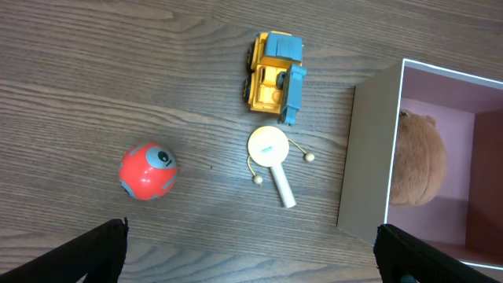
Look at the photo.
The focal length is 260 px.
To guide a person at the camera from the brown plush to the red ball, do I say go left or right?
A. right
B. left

B. left

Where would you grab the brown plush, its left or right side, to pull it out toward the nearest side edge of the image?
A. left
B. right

B. right

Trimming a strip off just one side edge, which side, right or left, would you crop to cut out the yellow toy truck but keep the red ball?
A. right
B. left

A. right

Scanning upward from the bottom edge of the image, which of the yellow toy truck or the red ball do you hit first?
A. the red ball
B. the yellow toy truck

A. the red ball

